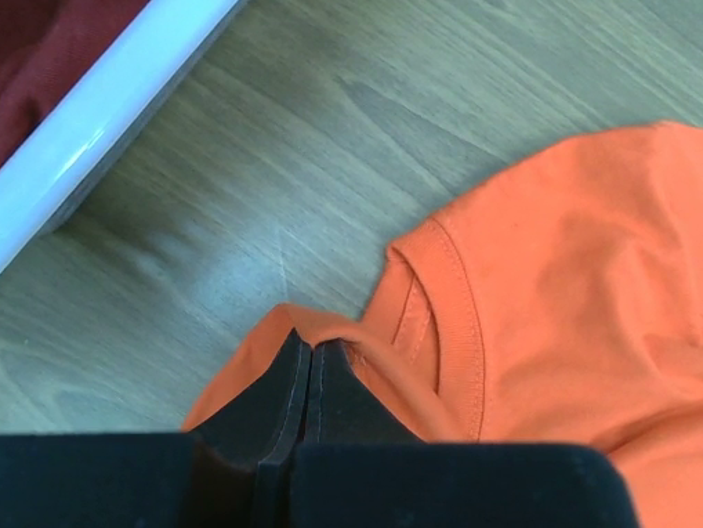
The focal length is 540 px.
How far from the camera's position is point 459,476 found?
32mm

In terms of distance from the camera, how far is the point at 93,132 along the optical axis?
0.360 feet

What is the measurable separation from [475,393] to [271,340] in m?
0.085

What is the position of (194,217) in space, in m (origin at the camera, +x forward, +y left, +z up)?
(0.214, 0.063, 0.018)

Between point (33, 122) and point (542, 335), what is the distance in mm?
193

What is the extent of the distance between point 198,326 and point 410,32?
0.498ft

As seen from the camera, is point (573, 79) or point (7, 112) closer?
point (7, 112)

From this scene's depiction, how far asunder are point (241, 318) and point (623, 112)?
0.617 feet

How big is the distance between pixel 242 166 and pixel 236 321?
0.062 metres

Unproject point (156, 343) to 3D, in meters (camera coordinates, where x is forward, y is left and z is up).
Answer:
(0.208, 0.076, -0.031)

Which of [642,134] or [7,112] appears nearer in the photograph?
[7,112]

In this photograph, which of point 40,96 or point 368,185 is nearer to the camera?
point 40,96

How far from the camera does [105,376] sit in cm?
20.4

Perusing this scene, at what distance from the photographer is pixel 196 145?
0.713ft

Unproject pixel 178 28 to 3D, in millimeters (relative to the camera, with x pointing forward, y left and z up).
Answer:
(114, 37, 50)

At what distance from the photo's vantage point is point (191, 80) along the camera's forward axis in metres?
0.220

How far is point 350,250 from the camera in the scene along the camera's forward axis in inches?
8.68

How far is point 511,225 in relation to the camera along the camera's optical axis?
22.4 centimetres

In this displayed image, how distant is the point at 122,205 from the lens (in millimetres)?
211

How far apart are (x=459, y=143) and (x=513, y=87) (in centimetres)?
3.5

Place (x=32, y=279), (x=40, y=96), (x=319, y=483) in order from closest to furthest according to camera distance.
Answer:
(x=319, y=483) < (x=40, y=96) < (x=32, y=279)

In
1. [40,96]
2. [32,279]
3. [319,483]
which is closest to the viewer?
[319,483]

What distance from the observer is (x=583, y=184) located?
228 millimetres
